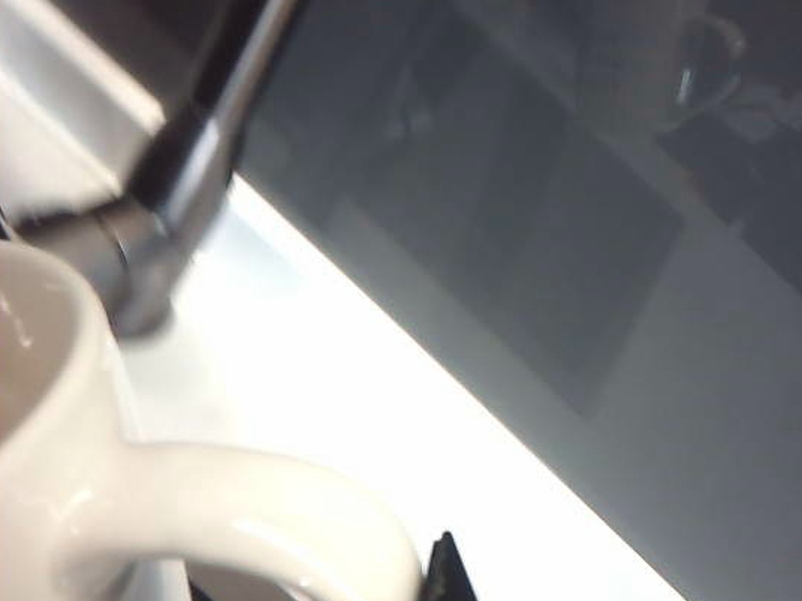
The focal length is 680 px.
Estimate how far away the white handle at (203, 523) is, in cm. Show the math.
Physical size ≈ 3.9 cm
Edges: (85, 493), (420, 579)
Size in the image = √((420 - 85)² + (579 - 493)²) = 346 px
Distance = focal length × physical size / size in the image = 680 × 3.9 / 346 = 7.7 cm
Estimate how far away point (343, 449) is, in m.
0.368
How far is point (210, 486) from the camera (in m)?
0.078
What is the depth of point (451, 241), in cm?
32.6
